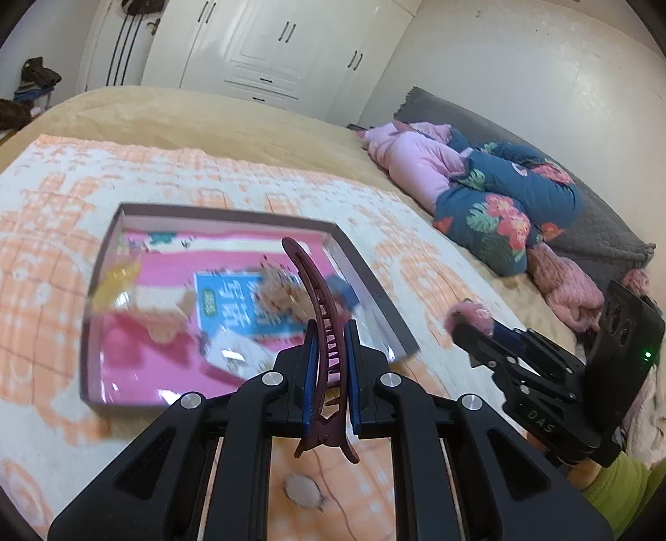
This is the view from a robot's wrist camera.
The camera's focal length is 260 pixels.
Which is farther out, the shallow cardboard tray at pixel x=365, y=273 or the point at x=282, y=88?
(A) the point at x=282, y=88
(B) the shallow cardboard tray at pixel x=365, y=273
A
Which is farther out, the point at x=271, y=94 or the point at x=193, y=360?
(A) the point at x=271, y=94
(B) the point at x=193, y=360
A
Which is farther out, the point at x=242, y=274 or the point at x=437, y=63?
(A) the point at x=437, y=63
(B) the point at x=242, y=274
A
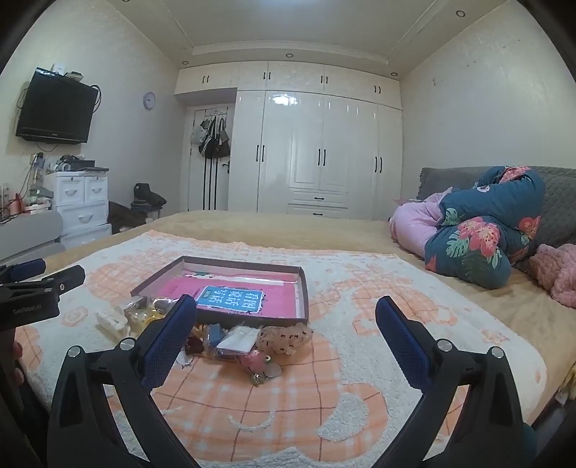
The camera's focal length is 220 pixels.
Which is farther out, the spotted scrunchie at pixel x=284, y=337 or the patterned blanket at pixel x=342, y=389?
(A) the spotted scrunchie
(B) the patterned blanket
A
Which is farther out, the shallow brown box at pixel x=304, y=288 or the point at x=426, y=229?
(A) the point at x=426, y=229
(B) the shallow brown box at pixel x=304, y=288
A
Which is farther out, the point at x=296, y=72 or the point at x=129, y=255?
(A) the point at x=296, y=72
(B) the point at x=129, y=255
A
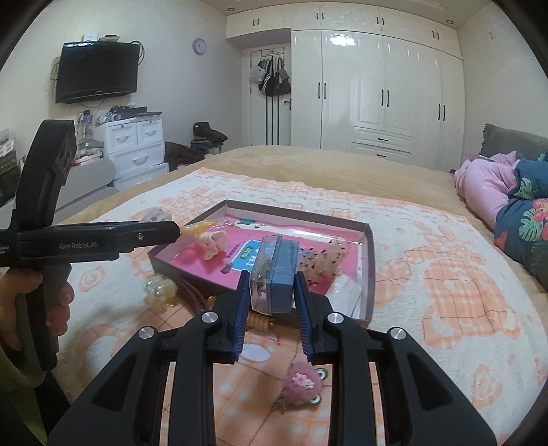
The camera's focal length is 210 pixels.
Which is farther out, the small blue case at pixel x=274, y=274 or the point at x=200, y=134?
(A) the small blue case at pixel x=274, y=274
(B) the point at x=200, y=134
B
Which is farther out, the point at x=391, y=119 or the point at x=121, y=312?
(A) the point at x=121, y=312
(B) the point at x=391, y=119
B
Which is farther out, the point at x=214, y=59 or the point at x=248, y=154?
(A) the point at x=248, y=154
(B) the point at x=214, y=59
B
